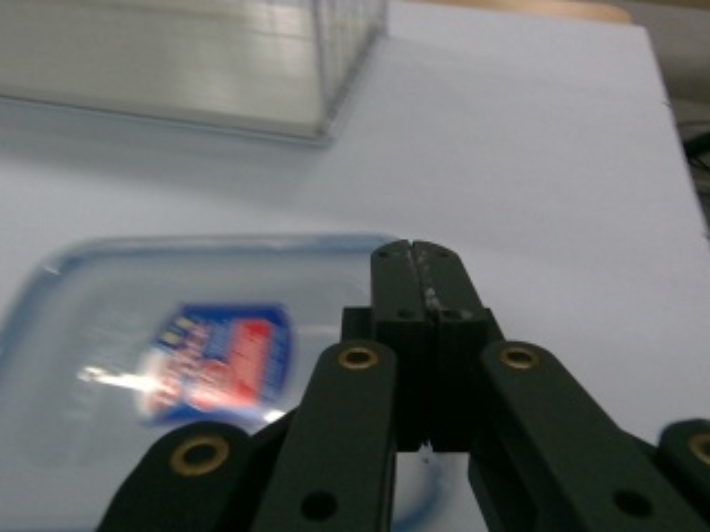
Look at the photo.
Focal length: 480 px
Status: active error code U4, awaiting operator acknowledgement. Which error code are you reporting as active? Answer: Error code U4.
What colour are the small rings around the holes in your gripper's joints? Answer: Brass or gold.
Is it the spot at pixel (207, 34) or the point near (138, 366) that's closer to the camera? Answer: the point near (138, 366)
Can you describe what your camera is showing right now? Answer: My dark gripper fingers are closed together in front of a pale tabletop. Beside them is a translucent, blue-tinted plastic item with rounded corners and a colourful label or packet, and a clear box-like item sits farther back.
